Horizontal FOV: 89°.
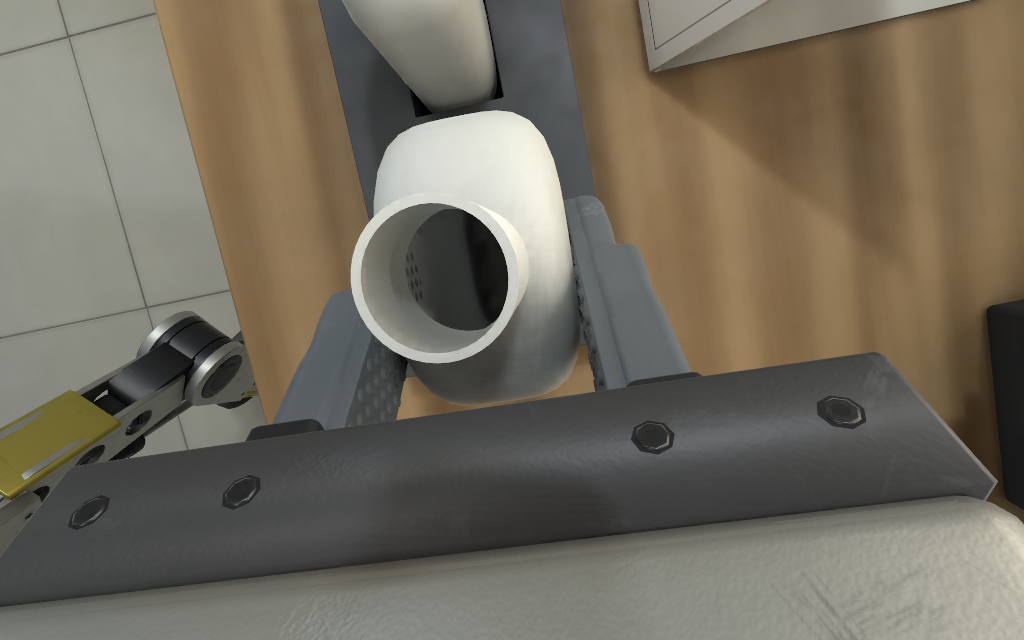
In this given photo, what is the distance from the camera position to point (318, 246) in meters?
0.32

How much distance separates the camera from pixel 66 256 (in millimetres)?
1196

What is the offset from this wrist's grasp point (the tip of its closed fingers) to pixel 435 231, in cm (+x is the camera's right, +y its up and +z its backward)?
(-2.0, 0.9, -3.0)

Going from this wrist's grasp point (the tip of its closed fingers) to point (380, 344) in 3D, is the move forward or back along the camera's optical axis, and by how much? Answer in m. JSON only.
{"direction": "back", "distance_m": 0.040}

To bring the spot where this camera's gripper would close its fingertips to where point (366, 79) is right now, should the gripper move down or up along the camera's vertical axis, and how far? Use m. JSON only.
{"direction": "up", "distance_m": 0.102}

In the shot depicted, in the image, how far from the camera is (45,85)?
45.14 inches

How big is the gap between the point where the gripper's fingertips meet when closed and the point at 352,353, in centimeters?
6.0

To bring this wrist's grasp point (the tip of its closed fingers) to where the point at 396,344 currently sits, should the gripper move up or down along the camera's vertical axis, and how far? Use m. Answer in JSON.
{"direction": "down", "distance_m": 0.026}

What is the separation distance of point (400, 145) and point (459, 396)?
2.25 inches

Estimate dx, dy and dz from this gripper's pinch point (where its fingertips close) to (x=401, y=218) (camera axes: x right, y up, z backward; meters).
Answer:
(-0.011, -0.006, 0.068)

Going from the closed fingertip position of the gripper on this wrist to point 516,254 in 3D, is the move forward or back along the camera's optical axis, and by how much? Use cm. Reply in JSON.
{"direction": "back", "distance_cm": 7.3}

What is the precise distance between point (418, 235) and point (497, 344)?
62 mm

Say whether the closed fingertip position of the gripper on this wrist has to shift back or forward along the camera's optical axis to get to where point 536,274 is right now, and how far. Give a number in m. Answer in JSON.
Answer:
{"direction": "back", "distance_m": 0.045}

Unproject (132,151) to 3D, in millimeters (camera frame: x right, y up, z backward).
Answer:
(-841, 374, -1153)

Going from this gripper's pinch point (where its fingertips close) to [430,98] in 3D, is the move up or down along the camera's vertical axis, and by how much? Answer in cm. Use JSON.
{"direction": "up", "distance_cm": 8.5}

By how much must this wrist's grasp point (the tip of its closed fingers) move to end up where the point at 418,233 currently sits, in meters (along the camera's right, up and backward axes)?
(-0.022, 0.004, -0.007)

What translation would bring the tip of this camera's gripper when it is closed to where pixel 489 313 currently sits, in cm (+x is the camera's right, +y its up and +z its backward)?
(-0.4, -1.9, -9.7)

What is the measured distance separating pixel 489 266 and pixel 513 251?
172 millimetres

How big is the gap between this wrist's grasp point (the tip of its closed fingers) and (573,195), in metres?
0.13

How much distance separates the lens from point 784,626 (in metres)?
0.04
